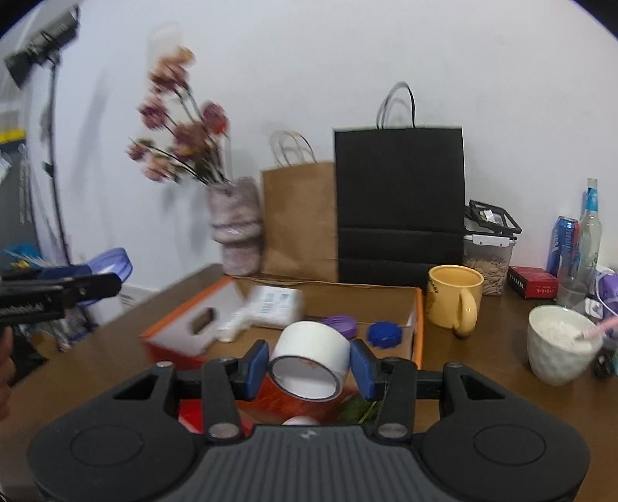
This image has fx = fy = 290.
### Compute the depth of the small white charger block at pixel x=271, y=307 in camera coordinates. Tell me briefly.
Measured from the camera, the small white charger block at pixel x=271, y=307 is 45.3 cm away.

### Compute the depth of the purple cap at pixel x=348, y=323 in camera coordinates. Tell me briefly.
Measured from the camera, the purple cap at pixel x=348, y=323 is 42.3 cm away.

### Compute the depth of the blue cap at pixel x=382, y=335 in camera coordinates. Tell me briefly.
Measured from the camera, the blue cap at pixel x=382, y=335 is 39.7 cm away.

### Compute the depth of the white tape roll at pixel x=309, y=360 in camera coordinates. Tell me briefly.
Measured from the camera, the white tape roll at pixel x=309, y=360 is 12.8 cm away.

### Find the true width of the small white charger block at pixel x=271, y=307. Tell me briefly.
For the small white charger block at pixel x=271, y=307, the width is 9.1 cm.

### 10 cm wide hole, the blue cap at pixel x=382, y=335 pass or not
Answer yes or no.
yes

